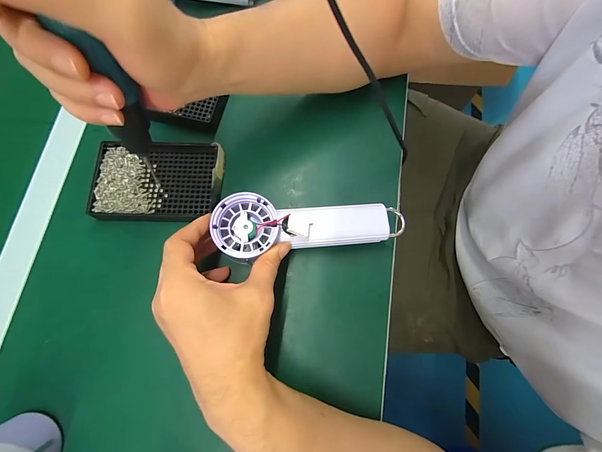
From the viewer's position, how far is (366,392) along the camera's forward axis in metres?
0.28

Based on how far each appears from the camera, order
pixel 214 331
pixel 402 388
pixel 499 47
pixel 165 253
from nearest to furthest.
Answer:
pixel 214 331 → pixel 165 253 → pixel 499 47 → pixel 402 388

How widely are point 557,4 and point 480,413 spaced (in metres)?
1.17

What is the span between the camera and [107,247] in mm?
317

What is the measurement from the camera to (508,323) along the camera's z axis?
0.30 m

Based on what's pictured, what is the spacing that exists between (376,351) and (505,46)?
0.30 metres

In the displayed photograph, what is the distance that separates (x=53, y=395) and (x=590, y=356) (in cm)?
47.9

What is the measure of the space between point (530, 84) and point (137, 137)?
1.128 feet

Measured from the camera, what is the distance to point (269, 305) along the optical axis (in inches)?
8.97

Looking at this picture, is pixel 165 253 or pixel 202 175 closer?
pixel 165 253

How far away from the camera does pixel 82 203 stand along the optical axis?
31.8 cm

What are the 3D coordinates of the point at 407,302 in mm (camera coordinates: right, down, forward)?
(165, 118, 438)

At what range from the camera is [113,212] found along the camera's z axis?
1.015ft

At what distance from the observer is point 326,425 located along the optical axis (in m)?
0.21

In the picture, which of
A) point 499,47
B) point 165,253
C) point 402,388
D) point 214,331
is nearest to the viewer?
point 214,331

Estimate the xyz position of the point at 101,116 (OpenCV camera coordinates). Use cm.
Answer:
(-12.5, -6.8, 17.7)

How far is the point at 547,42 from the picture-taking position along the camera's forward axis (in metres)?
0.22

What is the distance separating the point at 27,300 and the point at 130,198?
0.484ft

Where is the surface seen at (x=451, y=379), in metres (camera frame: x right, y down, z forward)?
(0.540, 0.548, 1.017)

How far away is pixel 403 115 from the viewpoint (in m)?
0.35

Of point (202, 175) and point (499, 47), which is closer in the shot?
point (499, 47)

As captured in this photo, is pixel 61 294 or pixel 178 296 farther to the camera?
pixel 61 294

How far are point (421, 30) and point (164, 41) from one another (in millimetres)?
257
